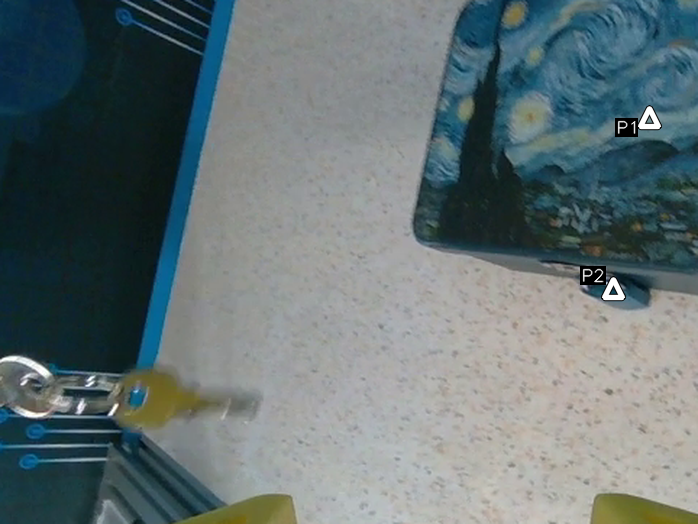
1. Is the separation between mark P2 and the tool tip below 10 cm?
No
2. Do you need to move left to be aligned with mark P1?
No
